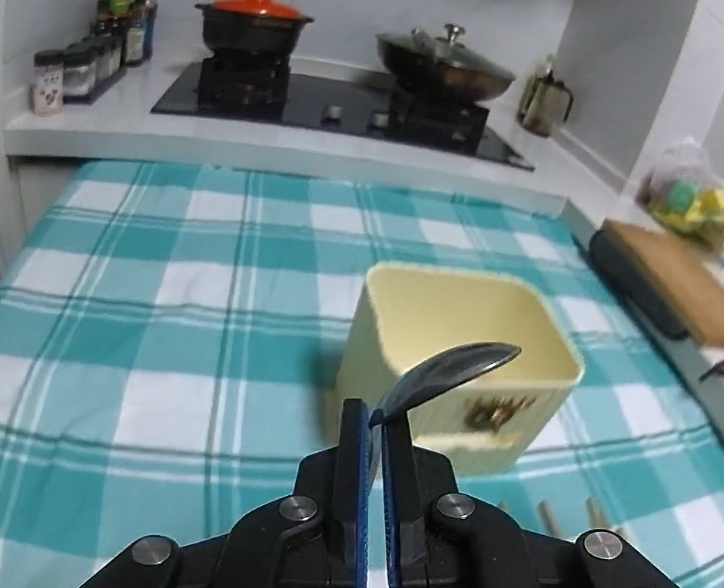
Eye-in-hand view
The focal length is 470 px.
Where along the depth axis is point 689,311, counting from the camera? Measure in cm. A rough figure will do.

55 cm

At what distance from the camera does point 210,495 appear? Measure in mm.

310 mm

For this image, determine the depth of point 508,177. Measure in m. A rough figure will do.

0.83 m

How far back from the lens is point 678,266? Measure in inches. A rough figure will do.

26 in

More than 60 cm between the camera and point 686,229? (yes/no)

Yes

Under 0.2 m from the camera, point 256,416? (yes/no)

No

